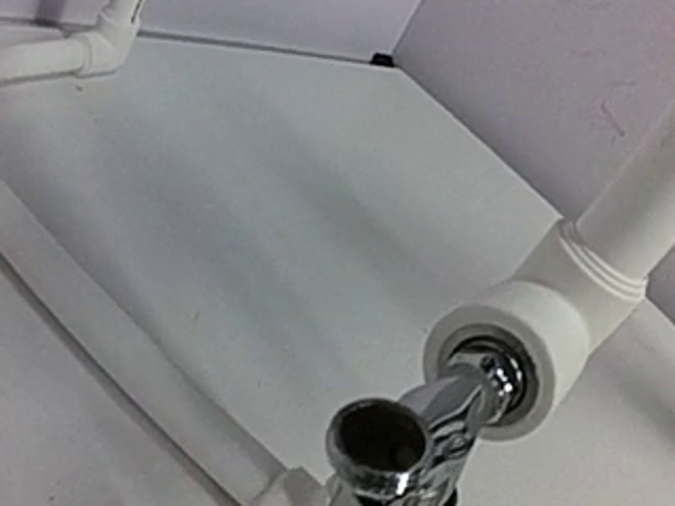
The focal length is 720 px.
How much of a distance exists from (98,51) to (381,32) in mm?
459

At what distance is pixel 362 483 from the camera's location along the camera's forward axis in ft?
0.40

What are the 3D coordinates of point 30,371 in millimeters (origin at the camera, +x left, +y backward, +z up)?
(136, -299, -54)

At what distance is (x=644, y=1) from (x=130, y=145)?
21.34 inches

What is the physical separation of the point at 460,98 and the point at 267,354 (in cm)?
56.3

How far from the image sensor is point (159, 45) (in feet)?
2.01

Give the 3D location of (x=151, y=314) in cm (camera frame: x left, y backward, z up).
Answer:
(9.6, -36.3, -3.2)

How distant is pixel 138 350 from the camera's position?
0.31 meters

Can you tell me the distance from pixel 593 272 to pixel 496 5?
702mm

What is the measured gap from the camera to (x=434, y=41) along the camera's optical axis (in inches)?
34.32

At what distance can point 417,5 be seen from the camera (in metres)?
0.88

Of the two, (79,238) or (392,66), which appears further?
(392,66)

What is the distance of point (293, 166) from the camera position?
1.813ft

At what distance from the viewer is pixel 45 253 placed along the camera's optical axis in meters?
0.33

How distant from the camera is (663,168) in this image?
17.1 cm

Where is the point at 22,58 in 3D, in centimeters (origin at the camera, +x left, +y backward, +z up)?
(21.6, -44.8, 13.1)

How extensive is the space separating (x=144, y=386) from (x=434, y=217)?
0.35 meters

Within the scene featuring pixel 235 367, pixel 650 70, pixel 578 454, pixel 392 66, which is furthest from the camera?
pixel 392 66

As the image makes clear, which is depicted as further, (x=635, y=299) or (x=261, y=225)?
(x=261, y=225)

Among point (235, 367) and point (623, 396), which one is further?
point (623, 396)

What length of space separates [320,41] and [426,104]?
145 mm

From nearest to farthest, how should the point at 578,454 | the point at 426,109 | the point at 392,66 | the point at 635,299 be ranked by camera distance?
1. the point at 635,299
2. the point at 578,454
3. the point at 426,109
4. the point at 392,66

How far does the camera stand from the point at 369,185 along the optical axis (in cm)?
58.5
